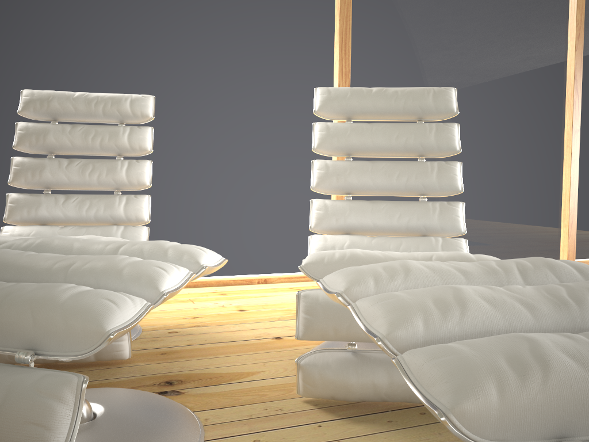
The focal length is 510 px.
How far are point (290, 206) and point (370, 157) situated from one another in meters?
0.60

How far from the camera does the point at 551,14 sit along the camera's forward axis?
3.62 meters

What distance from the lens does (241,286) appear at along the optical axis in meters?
2.84

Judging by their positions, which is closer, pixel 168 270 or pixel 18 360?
pixel 18 360

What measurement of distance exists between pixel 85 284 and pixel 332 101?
1.31 m

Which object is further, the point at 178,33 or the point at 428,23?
the point at 428,23

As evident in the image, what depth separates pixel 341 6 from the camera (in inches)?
119

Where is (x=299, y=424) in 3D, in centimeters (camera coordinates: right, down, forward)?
(1, 52, 121)

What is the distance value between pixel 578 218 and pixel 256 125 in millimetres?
2564

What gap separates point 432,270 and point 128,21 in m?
2.34

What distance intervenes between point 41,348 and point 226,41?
233 centimetres

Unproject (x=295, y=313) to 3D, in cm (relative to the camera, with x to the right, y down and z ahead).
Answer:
(0, 48, 227)

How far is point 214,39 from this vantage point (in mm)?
2800

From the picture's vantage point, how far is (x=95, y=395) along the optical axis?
3.98 feet

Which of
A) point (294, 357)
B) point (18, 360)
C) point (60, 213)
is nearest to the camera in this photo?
point (18, 360)

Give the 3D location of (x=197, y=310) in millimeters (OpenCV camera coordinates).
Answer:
(-438, 471, 2292)

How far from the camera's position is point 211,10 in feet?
9.15

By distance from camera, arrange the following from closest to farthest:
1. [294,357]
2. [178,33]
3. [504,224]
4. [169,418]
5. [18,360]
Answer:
1. [18,360]
2. [169,418]
3. [294,357]
4. [178,33]
5. [504,224]

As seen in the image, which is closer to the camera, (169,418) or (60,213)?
(169,418)

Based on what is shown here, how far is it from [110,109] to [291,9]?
4.21 feet

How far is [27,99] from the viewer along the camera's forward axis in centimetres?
218

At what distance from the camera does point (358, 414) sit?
1.27m

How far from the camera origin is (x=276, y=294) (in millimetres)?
2644
